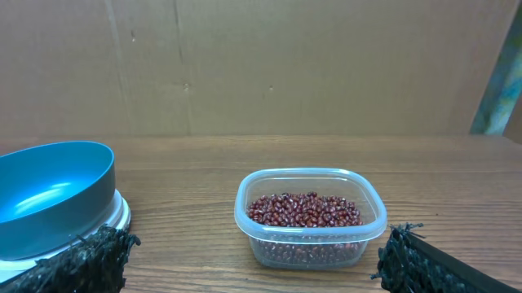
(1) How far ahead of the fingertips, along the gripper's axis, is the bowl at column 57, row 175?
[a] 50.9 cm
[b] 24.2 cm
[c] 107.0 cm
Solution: b
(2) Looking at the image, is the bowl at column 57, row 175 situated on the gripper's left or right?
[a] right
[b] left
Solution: b
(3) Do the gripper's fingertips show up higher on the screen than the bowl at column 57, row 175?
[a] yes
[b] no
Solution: b
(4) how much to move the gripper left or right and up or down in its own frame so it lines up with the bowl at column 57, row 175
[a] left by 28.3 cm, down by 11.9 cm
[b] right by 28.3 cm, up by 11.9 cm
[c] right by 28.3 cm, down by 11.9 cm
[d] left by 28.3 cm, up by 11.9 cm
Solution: a
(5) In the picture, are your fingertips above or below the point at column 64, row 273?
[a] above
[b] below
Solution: a
